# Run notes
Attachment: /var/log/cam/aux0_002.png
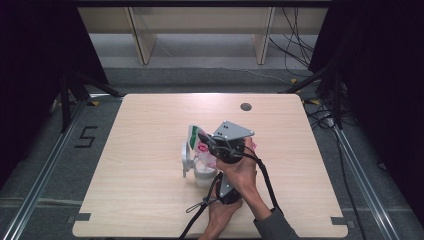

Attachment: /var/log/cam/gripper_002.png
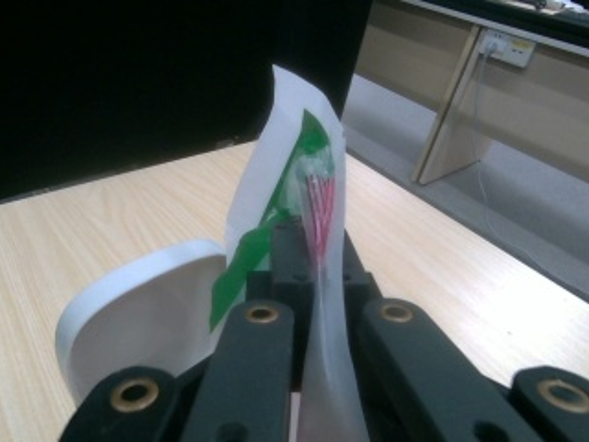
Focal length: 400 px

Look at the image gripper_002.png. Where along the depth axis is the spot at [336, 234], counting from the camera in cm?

9.3 cm

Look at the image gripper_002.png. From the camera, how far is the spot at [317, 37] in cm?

114.3 cm

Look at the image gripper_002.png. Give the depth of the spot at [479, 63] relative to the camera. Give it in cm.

150.7 cm

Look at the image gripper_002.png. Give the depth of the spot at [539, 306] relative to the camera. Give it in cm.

42.1 cm

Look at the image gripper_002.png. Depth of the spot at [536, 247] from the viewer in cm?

163.6 cm

